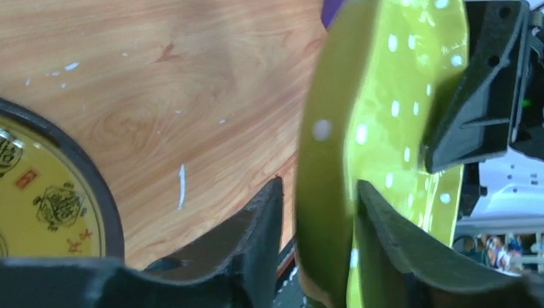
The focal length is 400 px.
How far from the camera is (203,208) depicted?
31.3cm

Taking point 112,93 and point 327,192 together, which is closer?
point 327,192

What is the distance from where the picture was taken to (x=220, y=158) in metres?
0.334

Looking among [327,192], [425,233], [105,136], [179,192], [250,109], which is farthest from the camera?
[250,109]

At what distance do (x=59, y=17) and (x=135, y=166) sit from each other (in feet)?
0.322

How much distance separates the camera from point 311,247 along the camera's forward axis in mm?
127

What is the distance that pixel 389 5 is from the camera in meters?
0.155

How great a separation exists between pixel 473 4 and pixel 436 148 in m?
0.112

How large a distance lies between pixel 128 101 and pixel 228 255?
0.217 metres

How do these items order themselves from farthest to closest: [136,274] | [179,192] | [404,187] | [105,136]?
1. [179,192]
2. [105,136]
3. [404,187]
4. [136,274]

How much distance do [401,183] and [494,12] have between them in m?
0.132

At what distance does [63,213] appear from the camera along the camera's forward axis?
0.221 meters

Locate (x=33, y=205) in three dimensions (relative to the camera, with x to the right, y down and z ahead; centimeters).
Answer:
(-11.7, 2.5, 21.2)

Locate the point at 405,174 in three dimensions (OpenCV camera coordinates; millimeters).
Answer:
(67, 10, 192)

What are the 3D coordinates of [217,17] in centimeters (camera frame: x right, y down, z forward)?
(-4.7, -12.0, 35.3)

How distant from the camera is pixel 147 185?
0.277 metres

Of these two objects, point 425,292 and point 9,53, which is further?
point 9,53

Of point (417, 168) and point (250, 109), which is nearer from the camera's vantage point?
point (417, 168)

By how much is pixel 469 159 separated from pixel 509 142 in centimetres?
3.7

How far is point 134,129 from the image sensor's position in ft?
0.897

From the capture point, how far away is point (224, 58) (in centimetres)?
35.4

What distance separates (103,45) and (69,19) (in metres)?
0.023

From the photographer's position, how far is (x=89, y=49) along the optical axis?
0.255m
